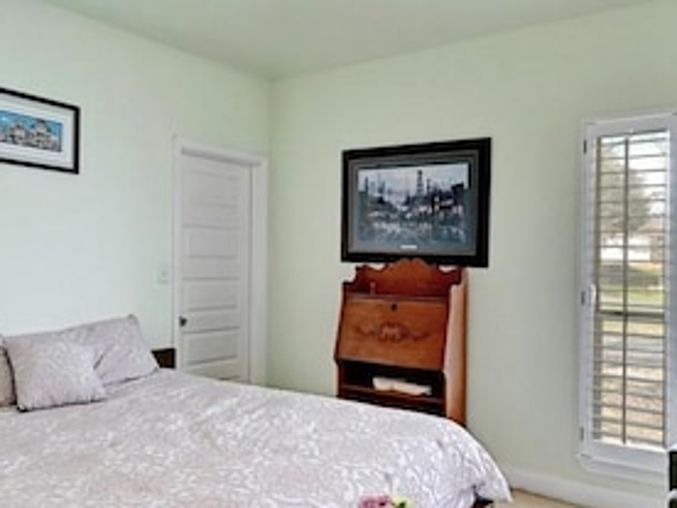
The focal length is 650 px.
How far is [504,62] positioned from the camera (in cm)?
392

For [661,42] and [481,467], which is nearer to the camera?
[481,467]

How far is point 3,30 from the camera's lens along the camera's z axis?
10.8ft

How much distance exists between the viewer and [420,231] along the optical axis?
421 cm

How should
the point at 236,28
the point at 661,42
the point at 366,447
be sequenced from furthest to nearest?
the point at 236,28 → the point at 661,42 → the point at 366,447

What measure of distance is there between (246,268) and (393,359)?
56.0 inches

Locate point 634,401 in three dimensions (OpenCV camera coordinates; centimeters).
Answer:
(154, 77, 345)

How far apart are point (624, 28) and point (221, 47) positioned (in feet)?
7.88

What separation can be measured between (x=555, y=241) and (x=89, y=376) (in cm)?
257

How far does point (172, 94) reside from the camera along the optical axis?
4184 millimetres

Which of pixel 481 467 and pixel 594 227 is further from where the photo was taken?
pixel 594 227

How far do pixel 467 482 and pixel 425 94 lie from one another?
2.54 metres

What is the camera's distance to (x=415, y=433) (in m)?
2.46

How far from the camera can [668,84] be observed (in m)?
3.41

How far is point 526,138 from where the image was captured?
3.83 metres

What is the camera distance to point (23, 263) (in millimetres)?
3355

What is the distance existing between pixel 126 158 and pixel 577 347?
9.23ft

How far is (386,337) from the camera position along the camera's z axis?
3983 millimetres

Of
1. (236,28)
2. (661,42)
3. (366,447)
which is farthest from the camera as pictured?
(236,28)

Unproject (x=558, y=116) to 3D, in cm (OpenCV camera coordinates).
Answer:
(122, -77, 373)

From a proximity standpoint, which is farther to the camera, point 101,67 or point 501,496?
point 101,67

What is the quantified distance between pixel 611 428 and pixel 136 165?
3089mm

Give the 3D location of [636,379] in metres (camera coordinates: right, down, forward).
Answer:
(1.55, 0.66, 3.45)
